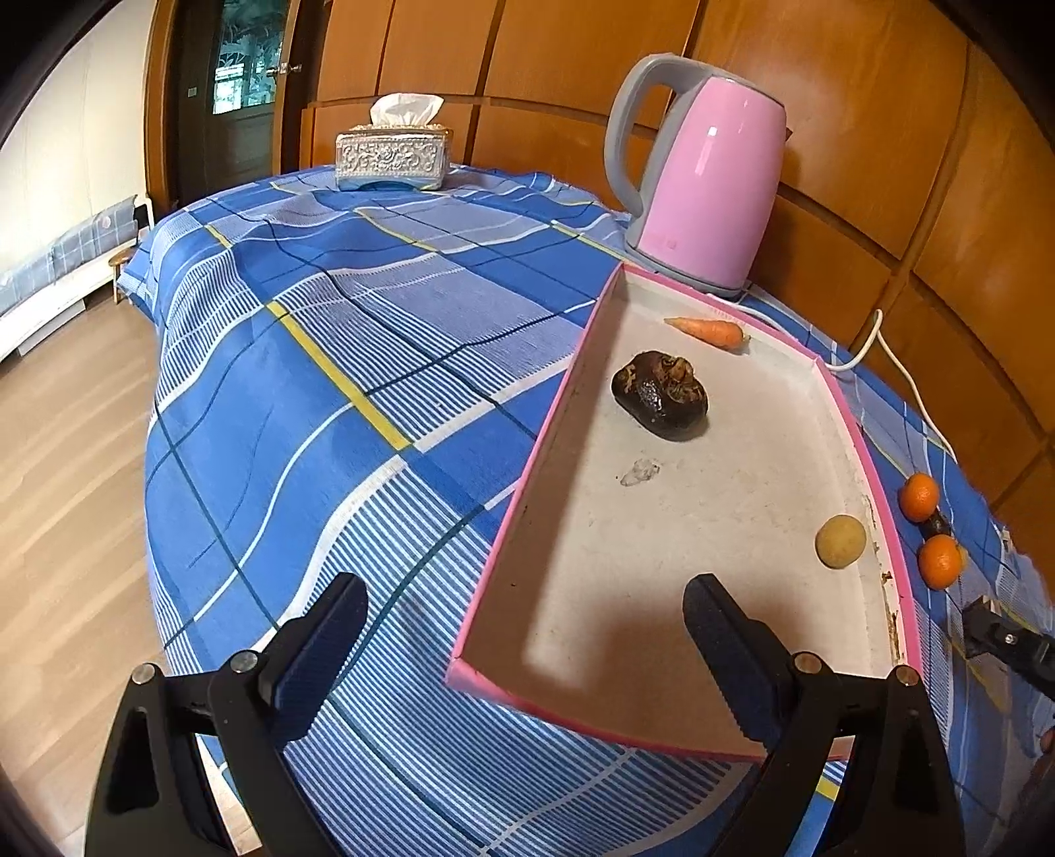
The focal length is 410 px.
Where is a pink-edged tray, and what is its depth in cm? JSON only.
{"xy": [573, 632], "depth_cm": 11.9}
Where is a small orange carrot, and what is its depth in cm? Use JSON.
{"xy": [723, 334], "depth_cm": 26.9}
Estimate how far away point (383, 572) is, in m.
0.133
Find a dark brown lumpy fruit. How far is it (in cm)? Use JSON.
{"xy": [657, 388], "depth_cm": 18.1}
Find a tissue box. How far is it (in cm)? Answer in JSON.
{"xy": [412, 155], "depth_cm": 44.5}
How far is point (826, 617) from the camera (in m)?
0.135
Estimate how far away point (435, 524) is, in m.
0.140
